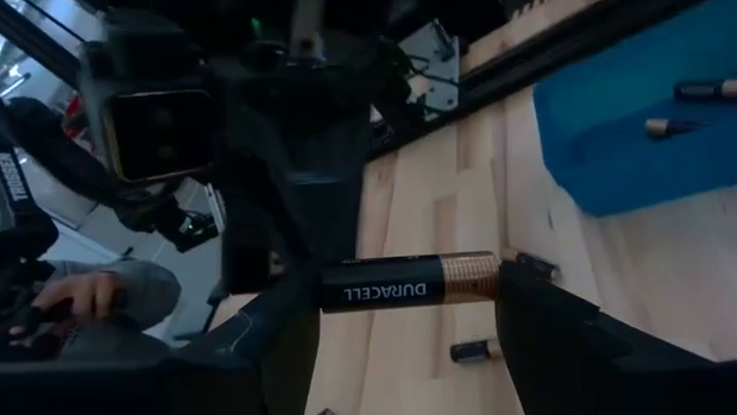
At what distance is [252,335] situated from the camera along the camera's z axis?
63 millimetres

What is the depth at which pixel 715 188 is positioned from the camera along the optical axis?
0.27 m

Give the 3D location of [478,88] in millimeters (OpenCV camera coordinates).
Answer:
(149, -161, 522)

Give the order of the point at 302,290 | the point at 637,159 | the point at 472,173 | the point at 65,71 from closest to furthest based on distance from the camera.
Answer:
the point at 302,290, the point at 637,159, the point at 472,173, the point at 65,71

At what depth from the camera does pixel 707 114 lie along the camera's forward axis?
305 millimetres

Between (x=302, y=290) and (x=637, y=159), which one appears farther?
(x=637, y=159)

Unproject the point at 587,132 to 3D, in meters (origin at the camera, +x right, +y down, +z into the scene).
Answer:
(0.211, -0.072, 0.369)

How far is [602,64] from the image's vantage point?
329 mm

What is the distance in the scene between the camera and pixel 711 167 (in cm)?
25.1

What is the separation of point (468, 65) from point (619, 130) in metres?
0.30

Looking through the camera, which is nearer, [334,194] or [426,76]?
[334,194]

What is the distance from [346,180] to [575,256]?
239mm

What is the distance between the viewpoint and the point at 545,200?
14.25 inches

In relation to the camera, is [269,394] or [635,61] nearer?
[269,394]

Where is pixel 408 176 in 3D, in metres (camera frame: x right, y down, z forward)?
(0.054, -0.042, 0.530)

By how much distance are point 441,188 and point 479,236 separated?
0.333ft

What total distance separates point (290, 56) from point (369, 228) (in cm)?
36.9

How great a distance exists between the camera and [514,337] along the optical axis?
0.286 ft

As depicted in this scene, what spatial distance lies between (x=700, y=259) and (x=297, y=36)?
287 mm

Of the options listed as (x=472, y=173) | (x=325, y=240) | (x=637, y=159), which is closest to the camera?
(x=325, y=240)

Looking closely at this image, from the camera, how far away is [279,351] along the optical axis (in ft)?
0.22

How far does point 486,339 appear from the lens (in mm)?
310

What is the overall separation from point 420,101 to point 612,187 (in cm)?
32.5
